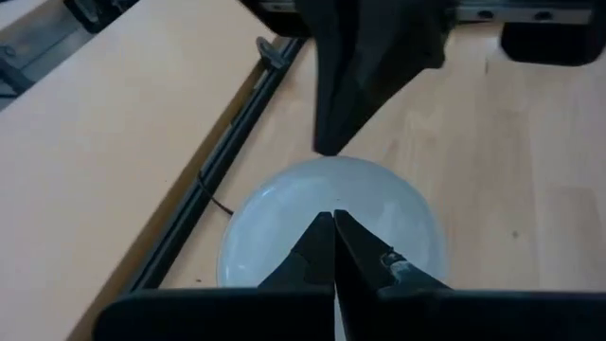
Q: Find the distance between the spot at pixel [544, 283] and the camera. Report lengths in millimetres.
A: 225 millimetres
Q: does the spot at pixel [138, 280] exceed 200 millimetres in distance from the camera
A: yes
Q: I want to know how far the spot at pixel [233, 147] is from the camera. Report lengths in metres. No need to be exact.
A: 0.41 metres
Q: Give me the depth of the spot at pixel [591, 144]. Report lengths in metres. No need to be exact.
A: 0.28 metres
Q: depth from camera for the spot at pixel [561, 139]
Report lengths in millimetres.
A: 289 millimetres
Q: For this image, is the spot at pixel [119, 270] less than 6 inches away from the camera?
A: no
